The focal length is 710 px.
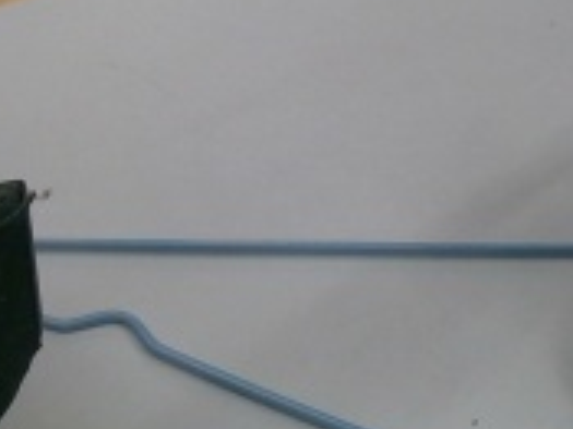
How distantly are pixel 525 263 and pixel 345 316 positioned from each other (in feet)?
0.271

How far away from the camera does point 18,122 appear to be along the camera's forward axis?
1.154 ft

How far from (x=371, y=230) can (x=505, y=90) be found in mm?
131

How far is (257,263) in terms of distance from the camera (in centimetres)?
29.8

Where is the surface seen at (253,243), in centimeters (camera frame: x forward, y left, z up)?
(30.2, 1.4, -1.2)

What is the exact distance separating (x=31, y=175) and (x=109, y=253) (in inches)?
2.50

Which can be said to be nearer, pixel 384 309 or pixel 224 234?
pixel 384 309

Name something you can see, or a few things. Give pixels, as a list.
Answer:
- hanger (302, 407)

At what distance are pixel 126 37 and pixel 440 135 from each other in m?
0.187

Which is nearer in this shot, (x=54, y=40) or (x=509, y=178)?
(x=509, y=178)

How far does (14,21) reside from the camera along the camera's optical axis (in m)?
0.411

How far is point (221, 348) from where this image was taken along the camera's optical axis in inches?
10.65

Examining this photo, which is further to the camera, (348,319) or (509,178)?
(509,178)

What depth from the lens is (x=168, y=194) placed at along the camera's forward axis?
323 mm

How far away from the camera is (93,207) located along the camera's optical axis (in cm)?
31.6

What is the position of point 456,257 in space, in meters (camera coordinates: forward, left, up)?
(0.304, -0.072, -0.018)

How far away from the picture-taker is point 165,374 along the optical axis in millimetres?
262

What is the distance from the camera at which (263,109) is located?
365 mm
